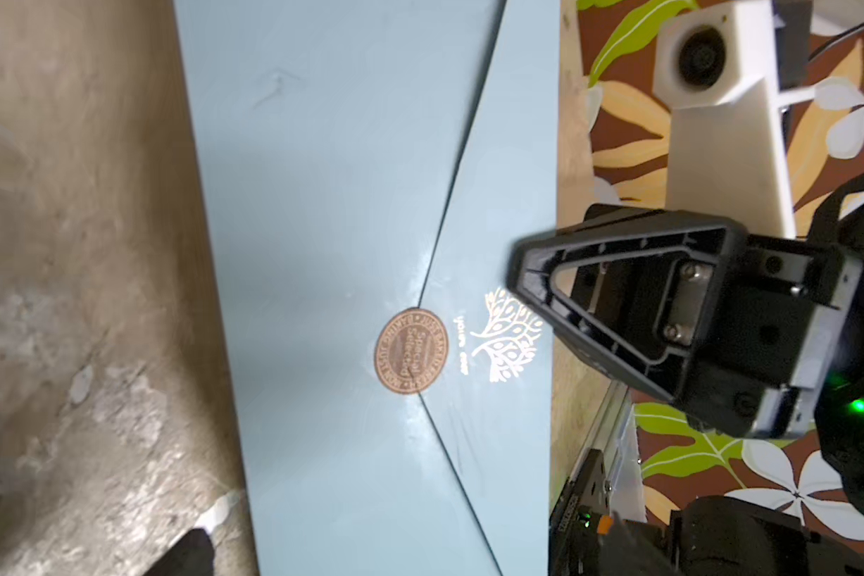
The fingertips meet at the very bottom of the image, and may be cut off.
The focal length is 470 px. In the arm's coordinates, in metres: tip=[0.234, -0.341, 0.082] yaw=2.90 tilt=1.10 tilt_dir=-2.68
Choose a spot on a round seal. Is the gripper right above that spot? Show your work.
Round seal: pixel (408, 359)
Spot straight below the gripper: (208, 498)
Offset right in the image: about 0.037 m
Offset up in the image: about 0.036 m
Image right, in the arm's axes = (cos(yaw), sin(yaw)) = (cos(2.90), sin(2.90)) = (-0.971, 0.239)
Image up, in the arm's axes = (-sin(yaw), cos(yaw)) = (-0.239, -0.971)
Move = offset right * image right + offset up * image up = 0.037 * (-0.971, 0.239) + 0.036 * (-0.239, -0.971) = (-0.045, -0.026) m
Target = tip + move = (0.234, -0.341) + (-0.045, -0.026) = (0.189, -0.367) m
Distance to move = sqrt((-0.045)^2 + (-0.026)^2) = 0.052 m
Lined up (within 0.02 m)? 0.052 >= 0.02, so no
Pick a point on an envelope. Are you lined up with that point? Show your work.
Envelope: pixel (370, 45)
Spot straight below the gripper: (208, 498)
Offset right in the image: about 0.004 m
Offset up in the image: about 0.112 m
Image right, in the arm's axes = (cos(yaw), sin(yaw)) = (cos(2.90), sin(2.90)) = (-0.971, 0.239)
Image up, in the arm's axes = (-sin(yaw), cos(yaw)) = (-0.239, -0.971)
Move = offset right * image right + offset up * image up = 0.004 * (-0.971, 0.239) + 0.112 * (-0.239, -0.971) = (-0.031, -0.108) m
Target = tip + move = (0.234, -0.341) + (-0.031, -0.108) = (0.203, -0.449) m
Distance to move = sqrt((-0.031)^2 + (-0.108)^2) = 0.112 m
Lined up (within 0.02 m)? 0.112 >= 0.02, so no
